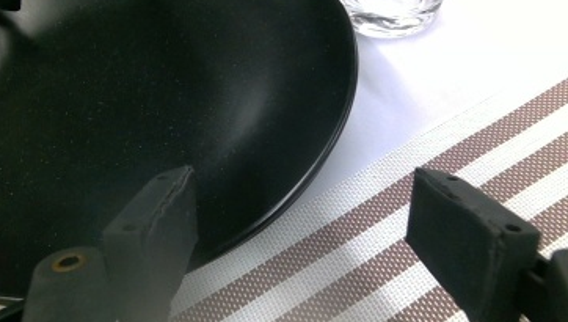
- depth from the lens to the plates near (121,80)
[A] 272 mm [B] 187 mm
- [B] 187 mm
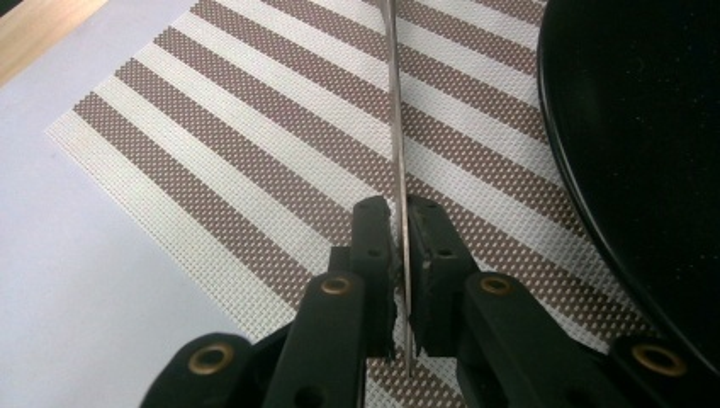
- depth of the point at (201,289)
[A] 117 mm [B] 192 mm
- [A] 117 mm
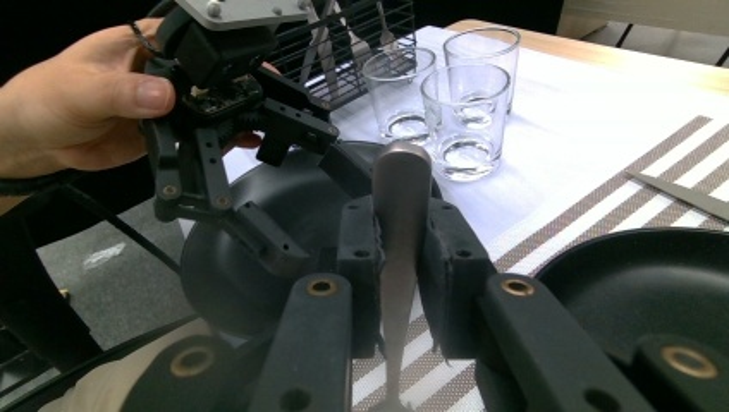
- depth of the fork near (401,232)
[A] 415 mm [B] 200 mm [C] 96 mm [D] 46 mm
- [C] 96 mm
